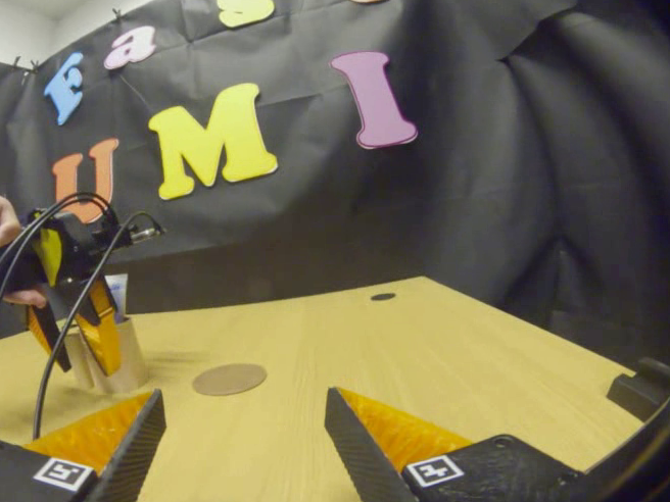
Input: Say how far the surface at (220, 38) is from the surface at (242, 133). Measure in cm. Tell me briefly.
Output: Roughly 45.3 centimeters in a straight line.
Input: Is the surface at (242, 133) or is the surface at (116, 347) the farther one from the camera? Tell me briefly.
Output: Probably the surface at (242, 133).
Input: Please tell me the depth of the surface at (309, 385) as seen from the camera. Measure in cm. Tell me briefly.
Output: About 31.5 centimeters from the camera.
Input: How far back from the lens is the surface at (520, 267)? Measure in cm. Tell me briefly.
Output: The camera is 72.7 centimeters from the surface at (520, 267).
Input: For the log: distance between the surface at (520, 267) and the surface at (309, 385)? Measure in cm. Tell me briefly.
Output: The distance is about 65.4 centimeters.
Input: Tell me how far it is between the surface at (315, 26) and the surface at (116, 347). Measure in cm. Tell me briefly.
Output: It comes to 102.9 centimeters.
